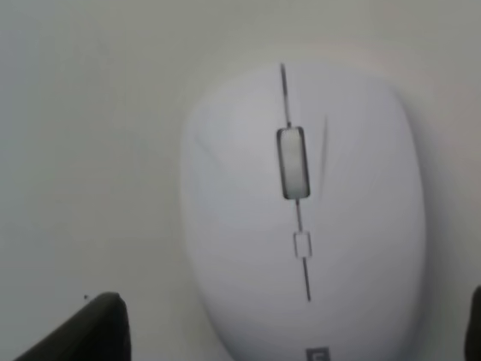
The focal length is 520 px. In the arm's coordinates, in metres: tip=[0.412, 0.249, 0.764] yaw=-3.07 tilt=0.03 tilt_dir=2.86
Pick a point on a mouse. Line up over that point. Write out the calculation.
Mouse: at (300, 215)
Where the gripper would land: (293, 310)
Offset right in the image ≈ 0.002 m
Offset up in the image ≈ 0.024 m
Image right, in the arm's axes = (cos(yaw), sin(yaw)) = (cos(-3.07), sin(-3.07)) = (-0.997, -0.072)
Image up, in the arm's axes = (-sin(yaw), cos(yaw)) = (0.072, -0.997)
Move = offset right * image right + offset up * image up = 0.002 * (-0.997, -0.072) + 0.024 * (0.072, -0.997) = (0.000, -0.024) m
Goal = tip + move = (0.412, 0.249) + (0.000, -0.024) = (0.412, 0.225) m
Length of the move = sqrt(0.000^2 + (-0.024)^2) = 0.024 m
Lined up already (within 0.02 m)? 0.024 >= 0.02, so no
